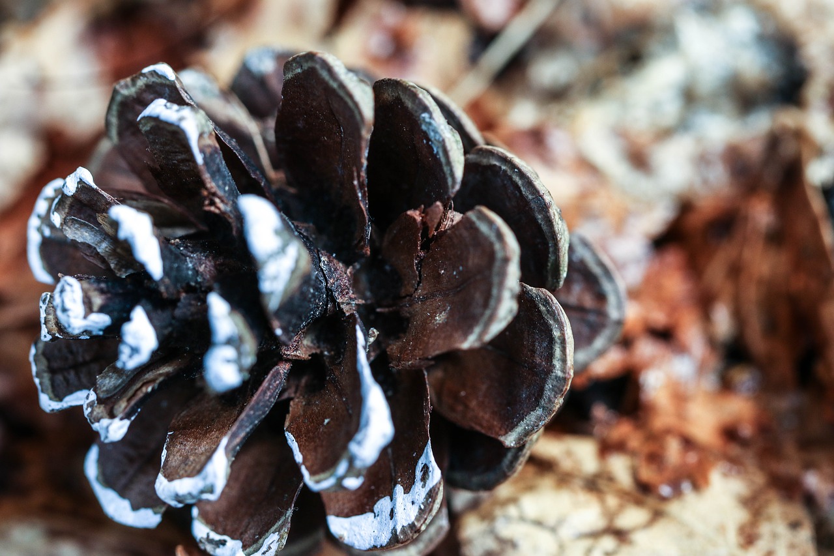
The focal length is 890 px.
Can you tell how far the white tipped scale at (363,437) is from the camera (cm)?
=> 9.4 cm
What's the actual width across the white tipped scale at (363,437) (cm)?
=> 1.1 cm
